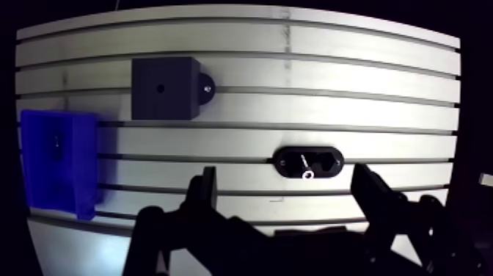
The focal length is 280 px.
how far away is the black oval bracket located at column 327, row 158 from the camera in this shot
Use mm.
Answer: 377 mm
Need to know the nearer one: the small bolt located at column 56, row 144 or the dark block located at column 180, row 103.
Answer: the dark block
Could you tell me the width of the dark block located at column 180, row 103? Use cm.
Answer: 7.3 cm
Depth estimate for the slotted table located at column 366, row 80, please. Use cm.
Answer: 38.1 cm
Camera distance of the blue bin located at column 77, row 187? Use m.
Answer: 0.341 m
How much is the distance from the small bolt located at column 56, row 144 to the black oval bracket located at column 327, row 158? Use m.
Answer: 0.419 m
